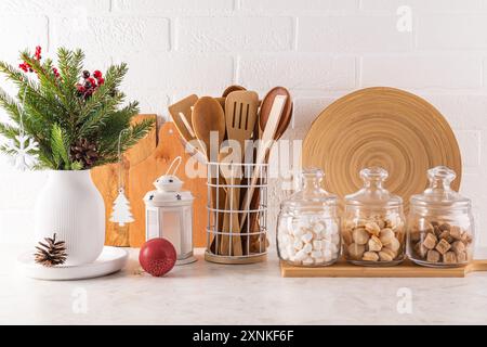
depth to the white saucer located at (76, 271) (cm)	169.8
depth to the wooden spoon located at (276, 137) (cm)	182.2
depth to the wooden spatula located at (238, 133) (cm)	182.2
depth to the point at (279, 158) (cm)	199.5
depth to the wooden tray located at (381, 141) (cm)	193.6
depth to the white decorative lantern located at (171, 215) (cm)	182.0
